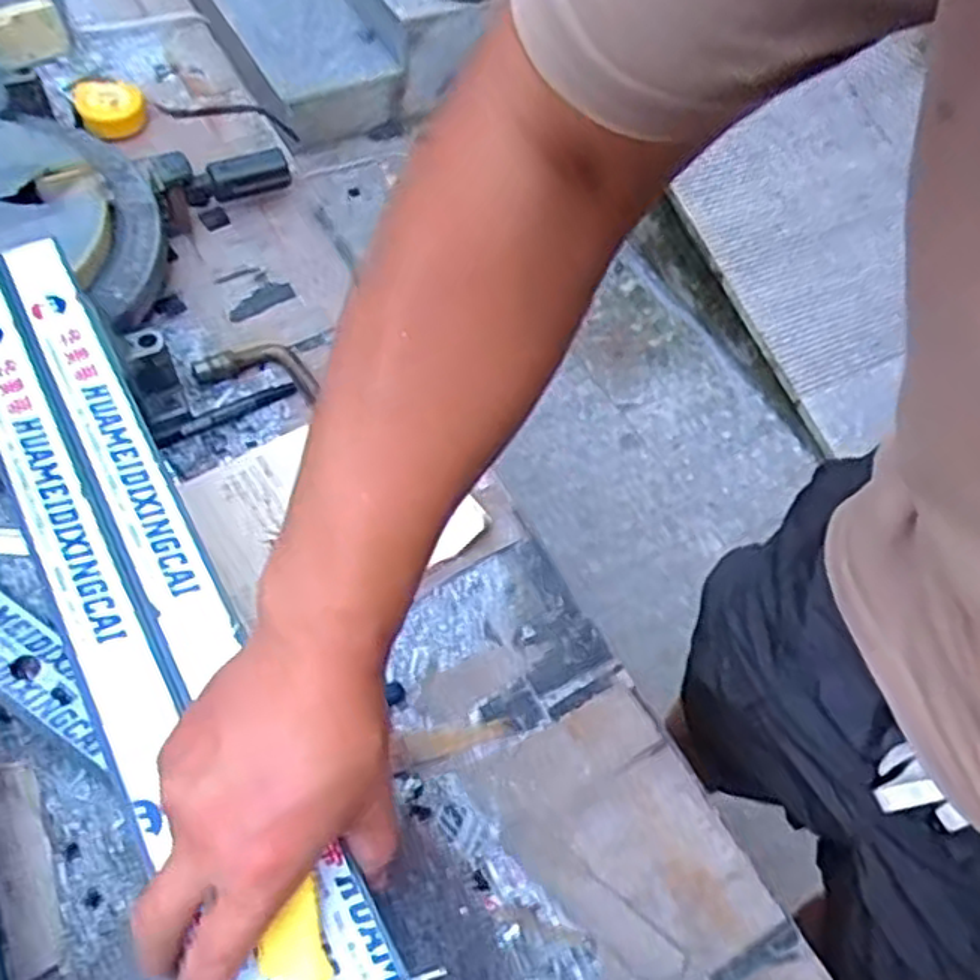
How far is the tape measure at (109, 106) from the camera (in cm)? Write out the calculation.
Edges: (72, 105), (148, 105)
Physical size ≈ 8.2 cm
Apparent size = 148 - 72 = 76 px
Focal length ≈ 870 px
Distance from the camera = focal length * physical size / apparent size = 870 * 8.2 / 76 = 93.9 cm
